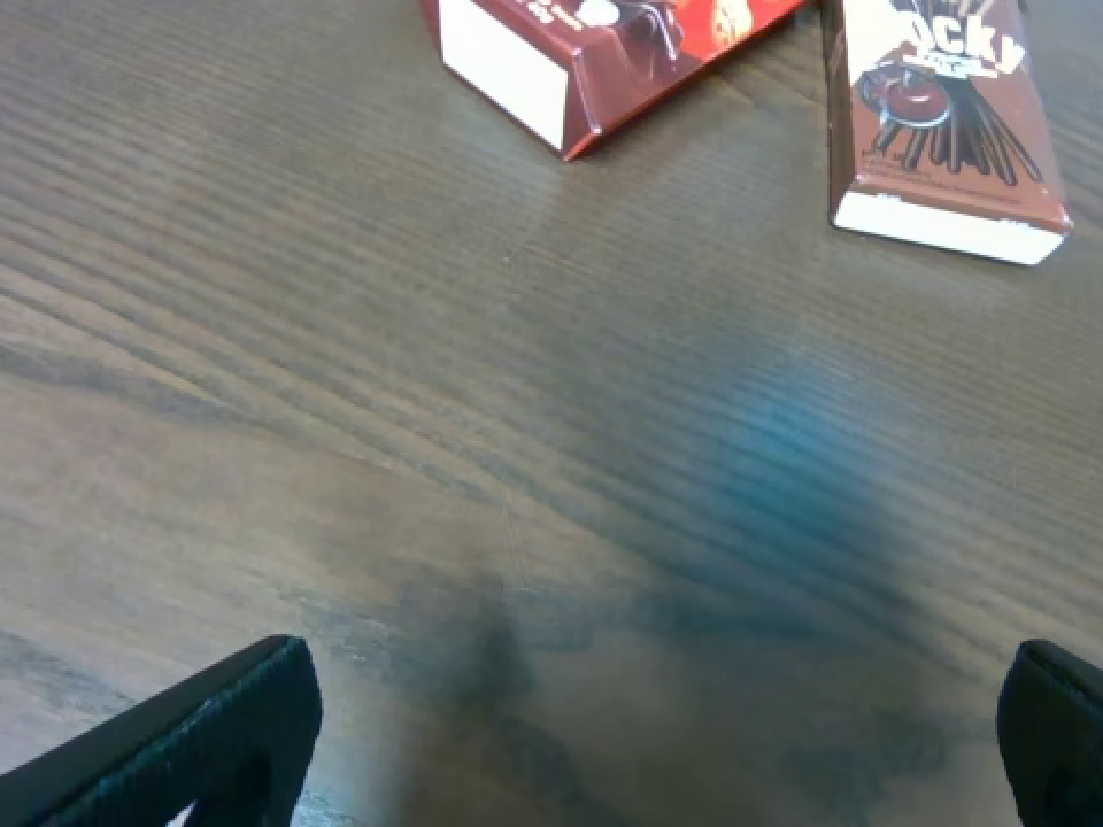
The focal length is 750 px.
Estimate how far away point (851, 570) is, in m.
0.199
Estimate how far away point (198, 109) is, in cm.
22.8
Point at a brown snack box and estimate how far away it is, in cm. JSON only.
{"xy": [947, 182], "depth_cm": 23.8}
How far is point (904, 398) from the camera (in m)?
0.229
